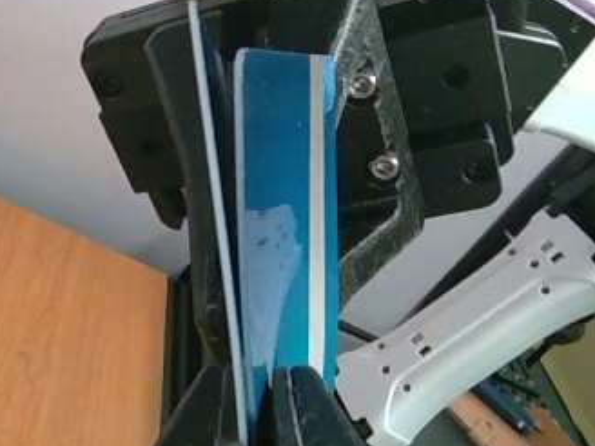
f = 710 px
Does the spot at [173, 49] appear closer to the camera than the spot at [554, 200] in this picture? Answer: yes
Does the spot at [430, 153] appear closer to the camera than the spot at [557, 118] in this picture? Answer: yes
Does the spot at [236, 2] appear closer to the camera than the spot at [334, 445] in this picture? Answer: no
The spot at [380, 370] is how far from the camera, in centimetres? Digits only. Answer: 49.7
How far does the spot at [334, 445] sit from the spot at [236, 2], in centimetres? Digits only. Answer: 11.1
